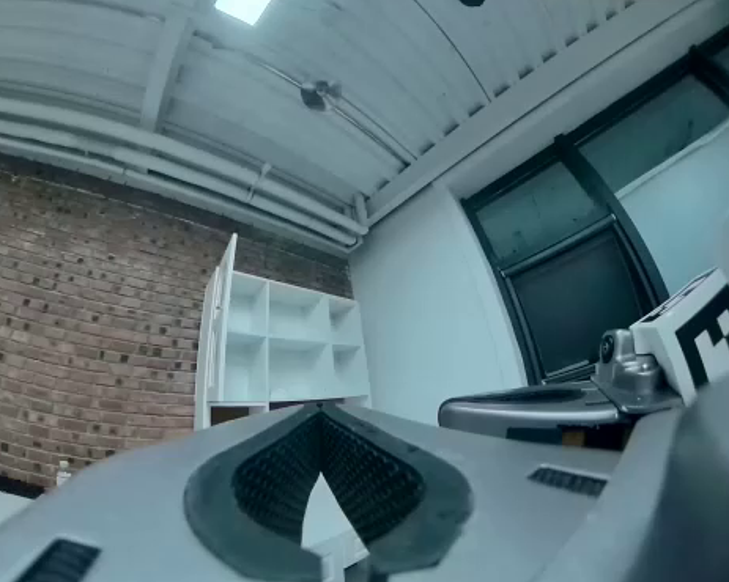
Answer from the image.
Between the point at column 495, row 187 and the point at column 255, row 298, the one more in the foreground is the point at column 255, row 298.
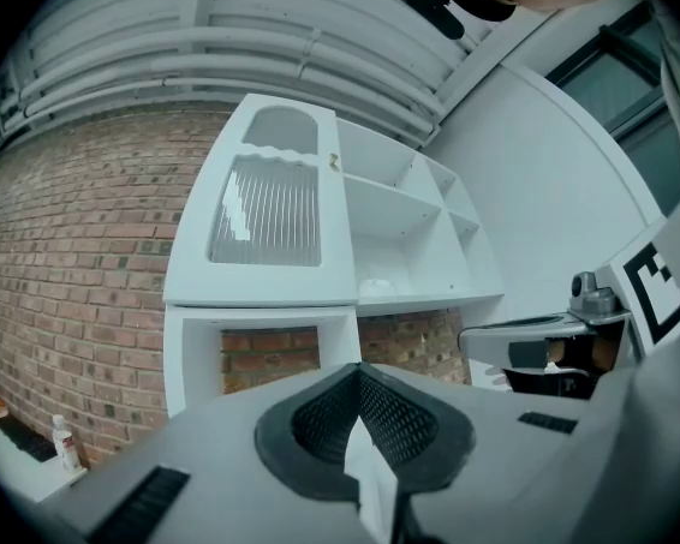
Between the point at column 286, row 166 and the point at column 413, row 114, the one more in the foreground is the point at column 286, row 166.
